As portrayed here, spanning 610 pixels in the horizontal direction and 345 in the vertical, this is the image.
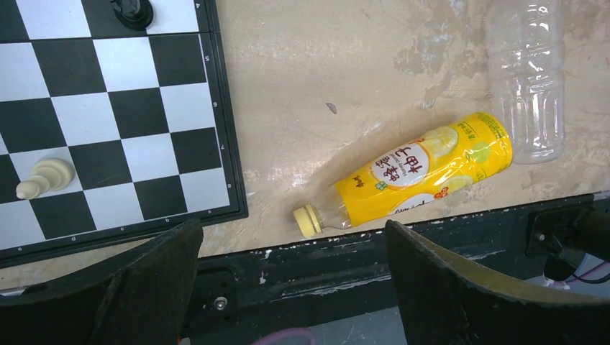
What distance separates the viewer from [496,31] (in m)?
0.31

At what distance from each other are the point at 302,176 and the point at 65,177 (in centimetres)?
19.3

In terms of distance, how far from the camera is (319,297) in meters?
0.35

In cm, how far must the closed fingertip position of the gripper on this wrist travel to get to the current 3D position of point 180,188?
15.0

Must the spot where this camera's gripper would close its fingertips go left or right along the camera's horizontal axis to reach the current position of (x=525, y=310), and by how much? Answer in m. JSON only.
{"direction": "right", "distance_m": 0.049}

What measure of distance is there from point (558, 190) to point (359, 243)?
0.32 meters

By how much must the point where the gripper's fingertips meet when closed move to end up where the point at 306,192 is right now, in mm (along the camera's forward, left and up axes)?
(169, -4, 6)

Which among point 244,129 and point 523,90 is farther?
point 523,90

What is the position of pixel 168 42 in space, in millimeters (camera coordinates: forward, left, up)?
(225, 104, 97)

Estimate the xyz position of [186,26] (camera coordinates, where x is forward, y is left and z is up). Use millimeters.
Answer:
(226, 91, 110)

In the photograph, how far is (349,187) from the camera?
288 millimetres

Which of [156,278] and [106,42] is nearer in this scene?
[156,278]

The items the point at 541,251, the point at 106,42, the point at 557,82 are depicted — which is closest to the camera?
the point at 106,42

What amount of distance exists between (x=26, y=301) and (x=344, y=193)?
0.24 m

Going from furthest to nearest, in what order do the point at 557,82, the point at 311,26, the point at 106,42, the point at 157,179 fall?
the point at 557,82
the point at 311,26
the point at 157,179
the point at 106,42

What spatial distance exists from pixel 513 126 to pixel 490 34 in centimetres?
9.9

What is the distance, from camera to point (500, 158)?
290 millimetres

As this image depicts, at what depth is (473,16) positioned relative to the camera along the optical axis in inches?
12.55

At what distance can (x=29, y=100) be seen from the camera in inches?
8.23

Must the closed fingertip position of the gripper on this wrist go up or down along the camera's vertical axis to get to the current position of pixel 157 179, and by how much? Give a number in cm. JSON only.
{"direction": "up", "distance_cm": 2.1}

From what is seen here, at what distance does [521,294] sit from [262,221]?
263mm

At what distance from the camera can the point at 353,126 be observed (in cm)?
31.3

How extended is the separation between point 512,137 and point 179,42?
0.34 m

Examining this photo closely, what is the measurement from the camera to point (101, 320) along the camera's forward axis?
71 millimetres

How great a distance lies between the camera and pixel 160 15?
8.60 inches

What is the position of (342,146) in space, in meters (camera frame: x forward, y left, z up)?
(0.315, -0.033, 0.029)

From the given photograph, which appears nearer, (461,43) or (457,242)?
(461,43)
